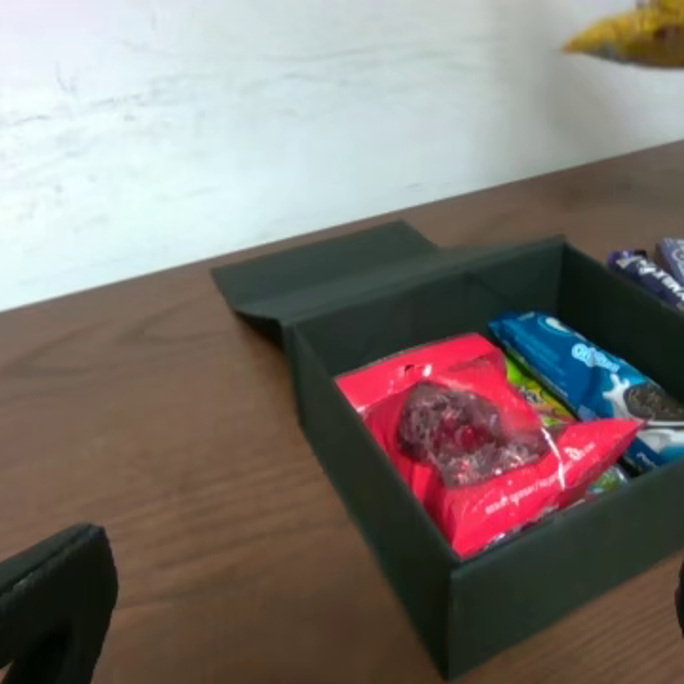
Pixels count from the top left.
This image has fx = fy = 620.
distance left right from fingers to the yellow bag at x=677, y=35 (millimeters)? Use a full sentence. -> Measured left/right from the fingertips, the yellow bag at x=677, y=35 sits 188 millimeters to the right.
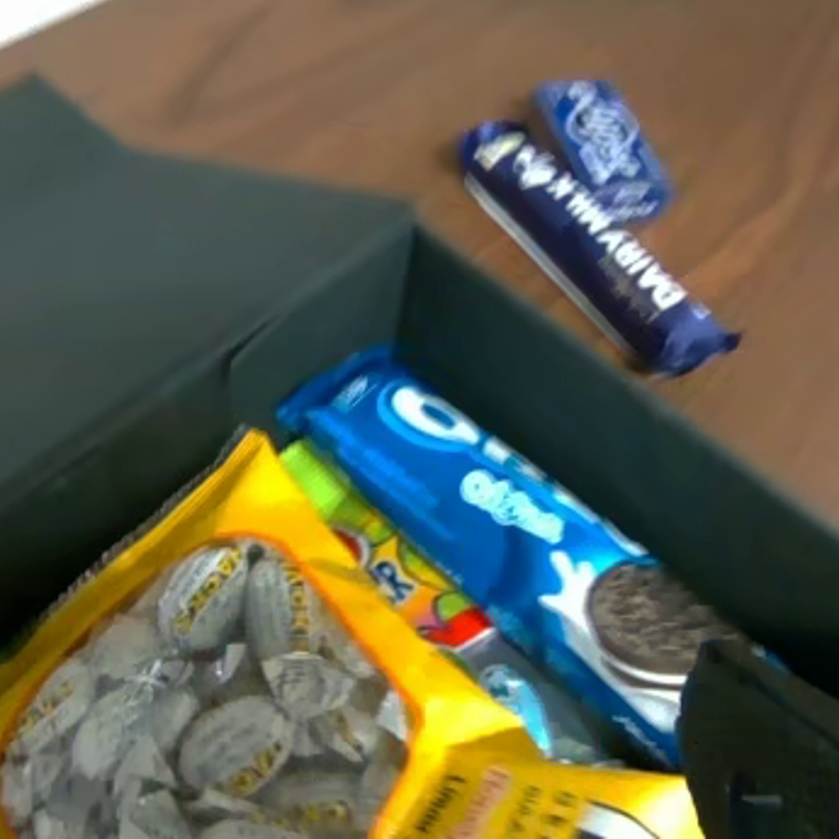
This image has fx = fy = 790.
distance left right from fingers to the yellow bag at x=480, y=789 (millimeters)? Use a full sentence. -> Measured left/right from the fingertips, the yellow bag at x=480, y=789 sits 34 millimeters to the right.
